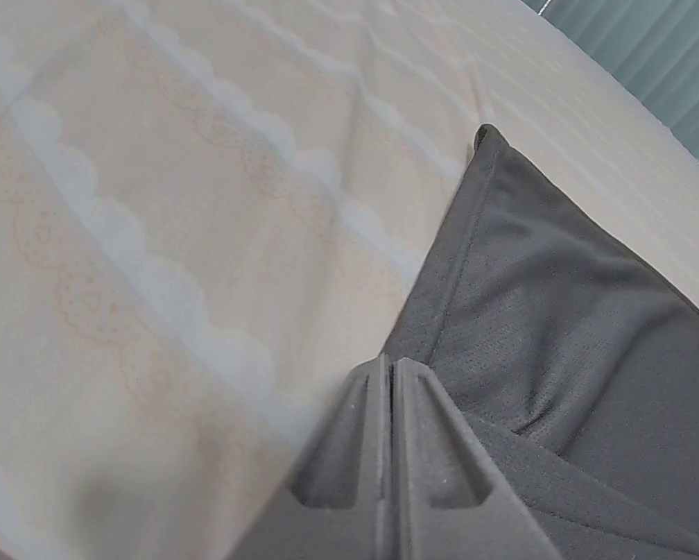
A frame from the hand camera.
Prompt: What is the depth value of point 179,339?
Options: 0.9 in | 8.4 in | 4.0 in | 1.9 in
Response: 4.0 in

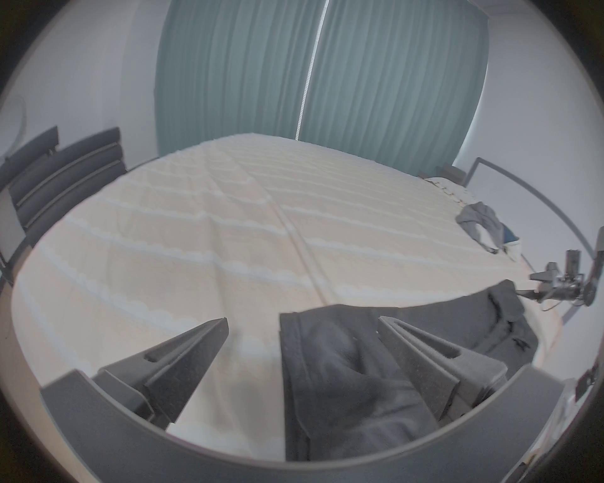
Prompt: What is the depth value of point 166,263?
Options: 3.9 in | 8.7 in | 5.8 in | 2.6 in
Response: 5.8 in

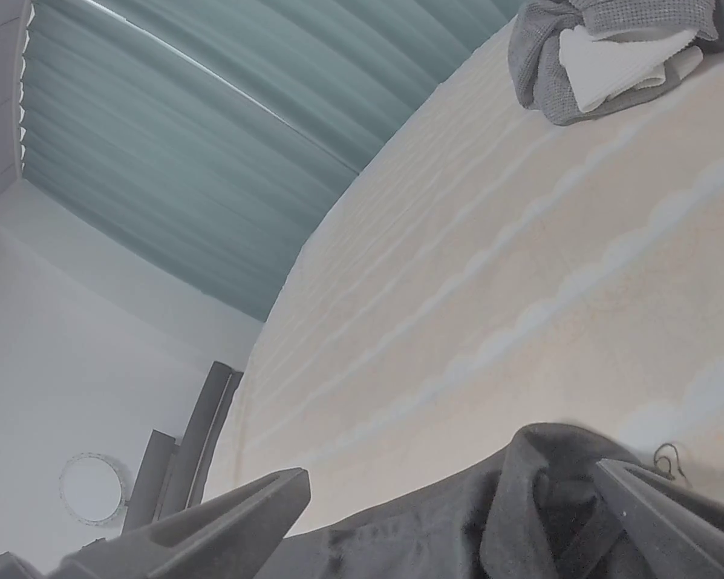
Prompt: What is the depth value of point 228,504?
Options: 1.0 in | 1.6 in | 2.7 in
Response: 2.7 in

